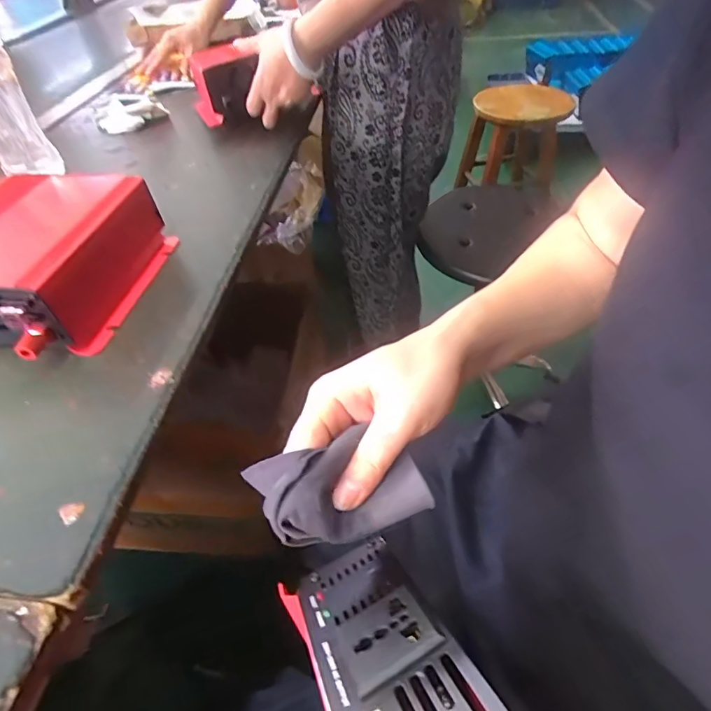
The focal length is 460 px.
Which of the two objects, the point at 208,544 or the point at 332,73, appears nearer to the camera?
the point at 332,73

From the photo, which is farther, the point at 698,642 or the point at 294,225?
the point at 294,225

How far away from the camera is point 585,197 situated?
1.169ft

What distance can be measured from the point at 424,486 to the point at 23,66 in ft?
3.968

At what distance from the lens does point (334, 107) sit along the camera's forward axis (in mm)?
680

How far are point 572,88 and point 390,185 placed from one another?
66.85 inches

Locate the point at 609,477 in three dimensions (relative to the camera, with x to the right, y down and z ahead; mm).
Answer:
(127, 61, 231)

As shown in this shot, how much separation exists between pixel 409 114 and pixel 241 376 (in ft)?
1.945

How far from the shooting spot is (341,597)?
24.6 centimetres

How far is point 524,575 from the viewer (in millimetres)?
291

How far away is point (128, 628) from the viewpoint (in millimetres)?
856

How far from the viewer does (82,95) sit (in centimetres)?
74.6

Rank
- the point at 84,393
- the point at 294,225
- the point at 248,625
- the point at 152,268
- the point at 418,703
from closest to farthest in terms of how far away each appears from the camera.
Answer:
the point at 418,703 → the point at 84,393 → the point at 152,268 → the point at 248,625 → the point at 294,225

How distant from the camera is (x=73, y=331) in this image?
35.9cm

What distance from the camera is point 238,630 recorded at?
87.6 centimetres

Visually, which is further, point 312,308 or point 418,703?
point 312,308

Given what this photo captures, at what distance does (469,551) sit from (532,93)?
1411 millimetres

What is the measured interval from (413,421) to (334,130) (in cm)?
60.1

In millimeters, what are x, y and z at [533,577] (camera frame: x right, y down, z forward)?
(110, 137, 286)

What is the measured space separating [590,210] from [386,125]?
16.28 inches

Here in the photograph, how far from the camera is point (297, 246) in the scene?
53.74 inches

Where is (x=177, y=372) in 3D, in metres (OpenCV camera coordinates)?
(-0.134, 0.013, 0.350)

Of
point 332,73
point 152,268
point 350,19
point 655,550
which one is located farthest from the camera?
point 332,73
